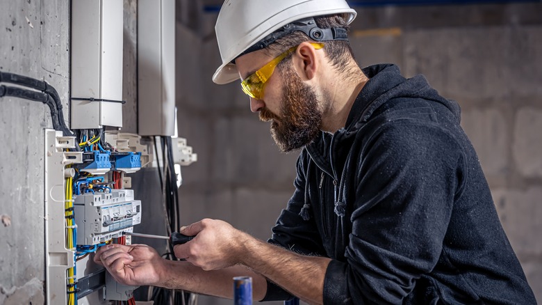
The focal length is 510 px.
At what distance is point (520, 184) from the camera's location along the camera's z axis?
299 centimetres

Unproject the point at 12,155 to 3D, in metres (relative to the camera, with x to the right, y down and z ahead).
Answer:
(-0.55, 0.01, 1.08)

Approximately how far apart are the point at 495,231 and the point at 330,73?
1.81 feet

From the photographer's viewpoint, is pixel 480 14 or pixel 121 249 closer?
pixel 121 249

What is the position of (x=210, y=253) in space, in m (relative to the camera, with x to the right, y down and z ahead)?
(-0.14, 0.24, 1.22)

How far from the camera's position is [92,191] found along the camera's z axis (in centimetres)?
130

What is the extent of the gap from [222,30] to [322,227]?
628 millimetres

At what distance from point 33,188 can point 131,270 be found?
0.34 metres

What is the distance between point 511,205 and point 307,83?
218 cm

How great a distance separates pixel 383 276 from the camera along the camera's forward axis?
3.52 feet

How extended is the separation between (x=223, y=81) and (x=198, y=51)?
1630 millimetres

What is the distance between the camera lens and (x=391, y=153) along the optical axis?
1.07 m

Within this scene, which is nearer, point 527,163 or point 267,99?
point 267,99

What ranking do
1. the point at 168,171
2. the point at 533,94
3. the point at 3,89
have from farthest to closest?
1. the point at 533,94
2. the point at 168,171
3. the point at 3,89

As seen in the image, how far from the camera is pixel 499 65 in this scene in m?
2.98

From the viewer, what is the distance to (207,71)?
10.5 ft

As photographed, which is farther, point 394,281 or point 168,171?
point 168,171

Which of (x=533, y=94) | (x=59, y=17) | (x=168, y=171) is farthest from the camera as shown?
(x=533, y=94)

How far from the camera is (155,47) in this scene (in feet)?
5.52

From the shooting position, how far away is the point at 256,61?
1354mm

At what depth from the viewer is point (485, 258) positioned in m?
1.14

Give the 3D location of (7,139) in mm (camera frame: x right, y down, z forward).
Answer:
(-551, -27, 1060)

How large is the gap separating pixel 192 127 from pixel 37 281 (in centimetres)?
190
